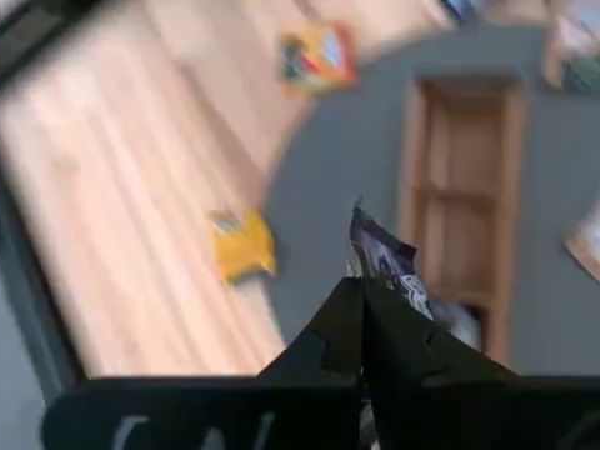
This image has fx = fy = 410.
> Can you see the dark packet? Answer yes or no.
yes
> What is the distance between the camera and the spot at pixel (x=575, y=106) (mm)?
Close to 309 millimetres.
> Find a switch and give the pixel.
No switch in view, so I can't say.
